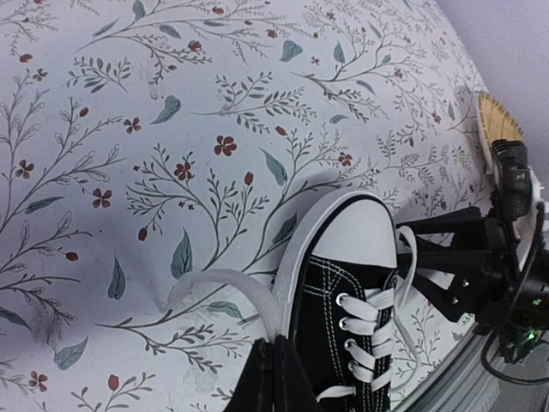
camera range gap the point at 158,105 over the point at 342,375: 2.9 cm
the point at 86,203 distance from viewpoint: 16.1 cm
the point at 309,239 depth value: 18.1 cm
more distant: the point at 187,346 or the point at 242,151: the point at 242,151
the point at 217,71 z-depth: 21.6 cm
